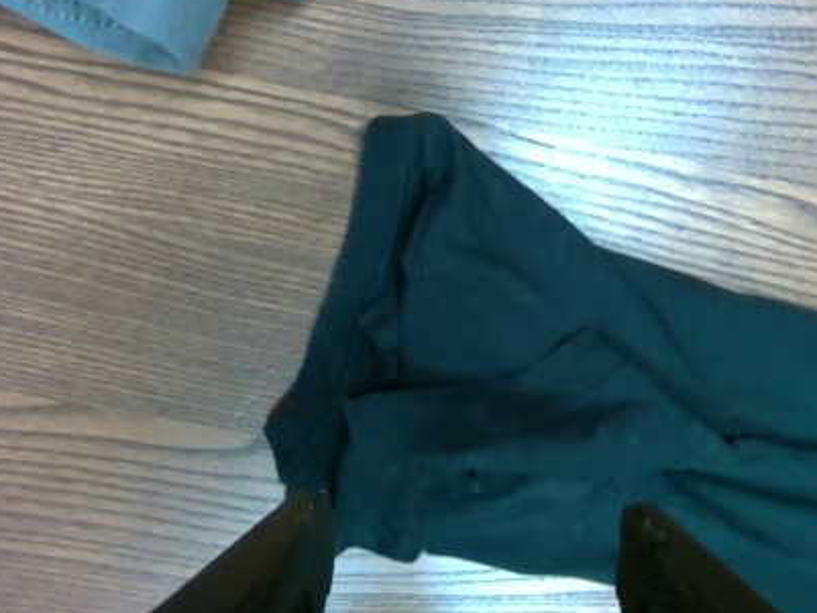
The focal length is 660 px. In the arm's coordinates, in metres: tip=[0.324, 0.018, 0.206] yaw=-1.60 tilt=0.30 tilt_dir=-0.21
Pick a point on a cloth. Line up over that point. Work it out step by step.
Cloth: pixel (545, 383)
Where the gripper would land: (452, 294)
Error right in the image ≈ 0.042 m
Error up in the image ≈ -0.043 m
Image right, in the arm's axes = (cos(yaw), sin(yaw)) = (cos(-1.60), sin(-1.60)) = (-0.029, -1.000)
Image up, in the arm's axes = (-sin(yaw), cos(yaw)) = (1.000, -0.029)
Move = error right × image right + error up × image up = 0.042 × (-0.029, -1.000) + (-0.043) × (1.000, -0.029) = (-0.044, -0.041) m
Target = tip + move = (0.324, 0.018) + (-0.044, -0.041) = (0.280, -0.023) m
Distance to move = √((-0.044)² + (-0.041)²) = 0.060 m
Lined up before the move (within 0.02 m)? 0.060 ≥ 0.02, so no
